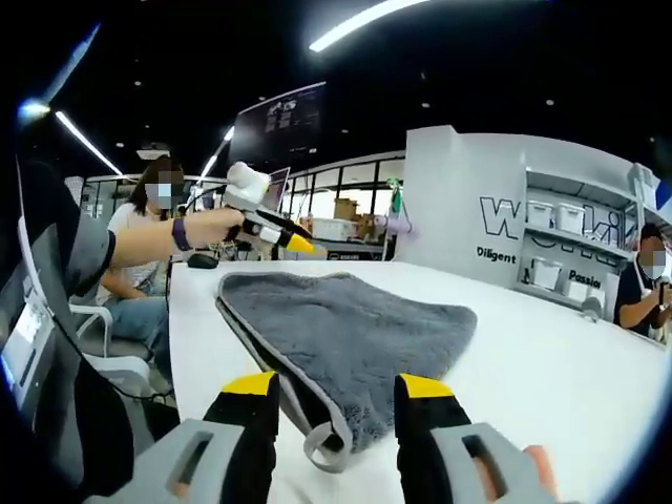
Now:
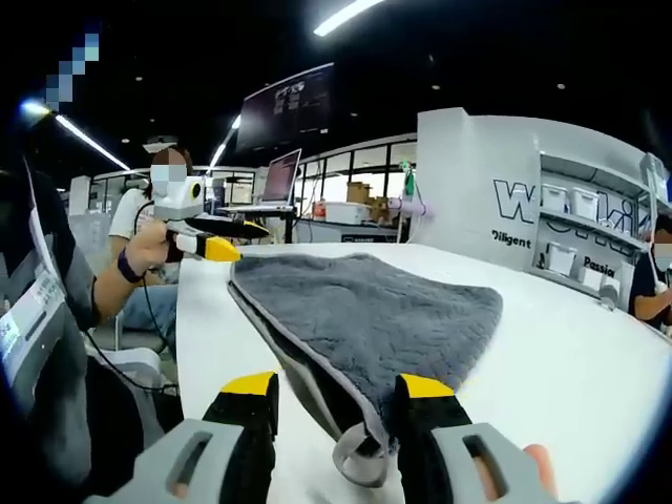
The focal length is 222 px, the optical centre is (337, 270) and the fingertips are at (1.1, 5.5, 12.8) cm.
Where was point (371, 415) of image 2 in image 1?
[337, 417]
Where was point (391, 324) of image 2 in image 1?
[364, 342]
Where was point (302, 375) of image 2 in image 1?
[282, 384]
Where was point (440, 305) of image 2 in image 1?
[413, 323]
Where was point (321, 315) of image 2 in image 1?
[301, 332]
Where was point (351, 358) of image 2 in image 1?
[323, 370]
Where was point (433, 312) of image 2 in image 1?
[405, 330]
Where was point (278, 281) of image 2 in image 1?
[263, 300]
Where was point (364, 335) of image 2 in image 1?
[339, 351]
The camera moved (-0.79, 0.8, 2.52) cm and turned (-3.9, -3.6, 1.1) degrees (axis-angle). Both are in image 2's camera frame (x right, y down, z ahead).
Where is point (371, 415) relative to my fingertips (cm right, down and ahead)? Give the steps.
Same point in image 1: (337, 417)
Lens distortion: too large to triangulate
Depth by eye ≈ 9.3 cm
Right of the camera ≈ 1.7 cm
Down from the camera ≈ 7.3 cm
Offset = (right, down, depth) − fingertips = (1.7, 7.3, 9.3) − (1.1, 5.5, 12.8) = (0.6, 1.8, -3.5) cm
Would closing now pinch that exact spot? maybe
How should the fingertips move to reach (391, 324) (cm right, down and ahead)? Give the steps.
Same point in image 1: (364, 342)
Lens distortion: too large to triangulate
Depth by eye ≈ 21.6 cm
Right of the camera ≈ 5.5 cm
Down from the camera ≈ 5.5 cm
Offset = (right, down, depth) − fingertips = (5.5, 5.5, 21.6) − (1.1, 5.5, 12.8) = (4.4, 0.0, 8.8) cm
Would closing now pinch that exact spot? no
